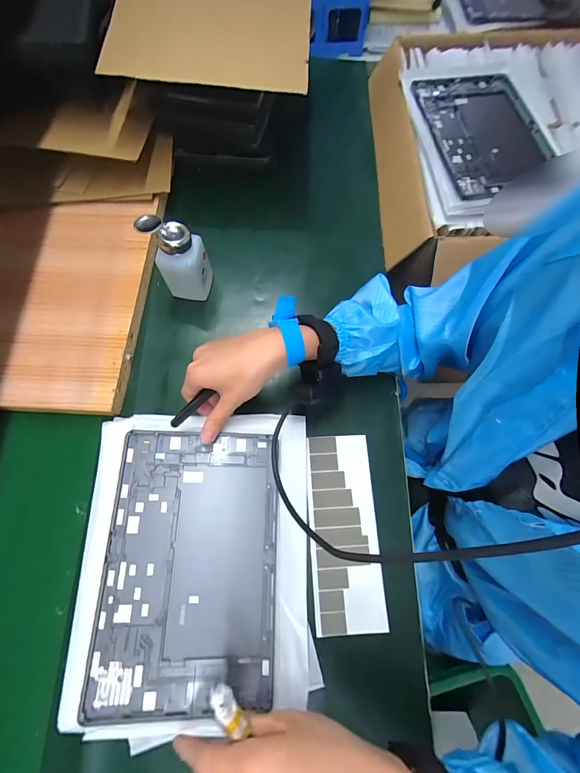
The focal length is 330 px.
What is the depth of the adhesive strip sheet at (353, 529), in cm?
39.8
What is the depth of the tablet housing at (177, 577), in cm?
33.6
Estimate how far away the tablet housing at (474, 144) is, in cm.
50.1
